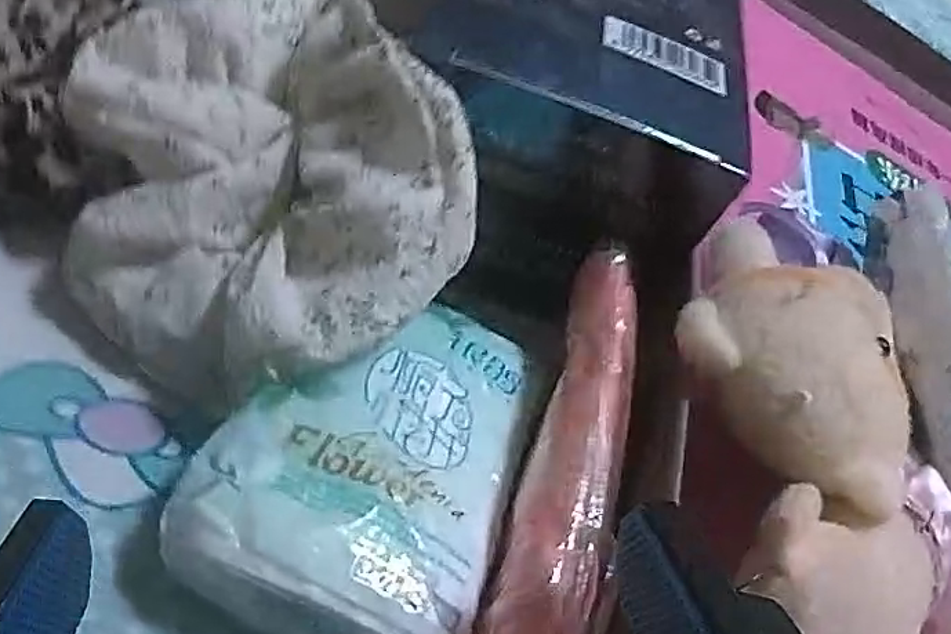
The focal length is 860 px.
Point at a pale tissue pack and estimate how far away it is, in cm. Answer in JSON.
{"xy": [342, 508], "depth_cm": 13.4}
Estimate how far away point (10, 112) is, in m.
0.18
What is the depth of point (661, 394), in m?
0.16
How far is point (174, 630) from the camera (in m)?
0.14
